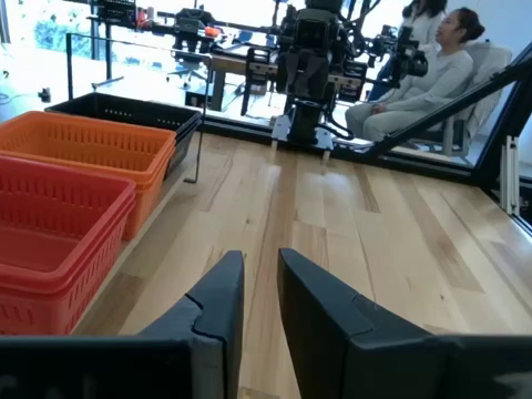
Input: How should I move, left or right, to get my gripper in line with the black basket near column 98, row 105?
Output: left
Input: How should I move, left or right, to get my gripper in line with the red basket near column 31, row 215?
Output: left
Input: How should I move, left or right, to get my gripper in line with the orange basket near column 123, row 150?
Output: left
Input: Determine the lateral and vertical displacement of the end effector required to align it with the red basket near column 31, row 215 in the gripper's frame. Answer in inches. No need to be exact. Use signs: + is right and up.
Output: -7, -2
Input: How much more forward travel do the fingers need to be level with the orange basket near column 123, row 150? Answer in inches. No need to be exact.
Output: 11
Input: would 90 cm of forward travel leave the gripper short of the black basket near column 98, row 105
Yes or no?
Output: no
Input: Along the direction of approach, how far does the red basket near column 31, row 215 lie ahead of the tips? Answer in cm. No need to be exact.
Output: 17
